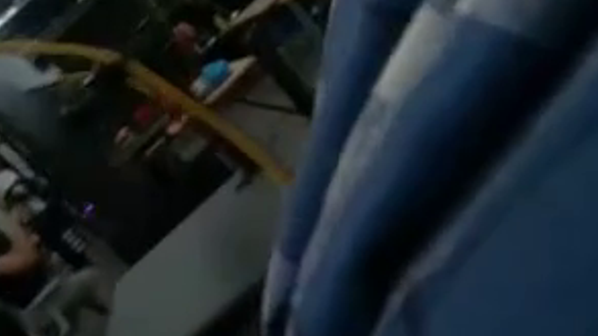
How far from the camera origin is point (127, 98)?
1.119 meters

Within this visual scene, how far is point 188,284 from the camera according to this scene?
1.129 metres

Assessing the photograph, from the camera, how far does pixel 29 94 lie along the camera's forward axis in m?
0.959

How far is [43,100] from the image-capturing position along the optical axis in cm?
98.2

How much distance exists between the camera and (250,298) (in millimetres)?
973

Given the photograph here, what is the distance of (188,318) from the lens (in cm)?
101.8
